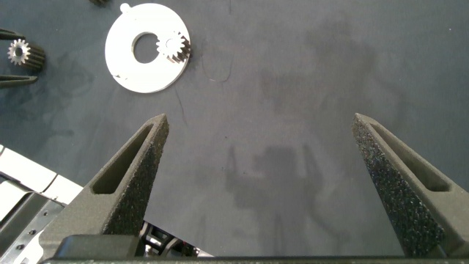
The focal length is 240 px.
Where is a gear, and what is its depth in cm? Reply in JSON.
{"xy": [174, 45], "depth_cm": 32.5}
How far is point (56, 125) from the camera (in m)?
0.389
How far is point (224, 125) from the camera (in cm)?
34.8
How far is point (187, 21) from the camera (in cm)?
36.3
